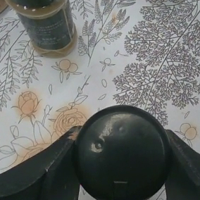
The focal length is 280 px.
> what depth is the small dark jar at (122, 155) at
11.6 centimetres
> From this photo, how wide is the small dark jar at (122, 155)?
4.2 centimetres
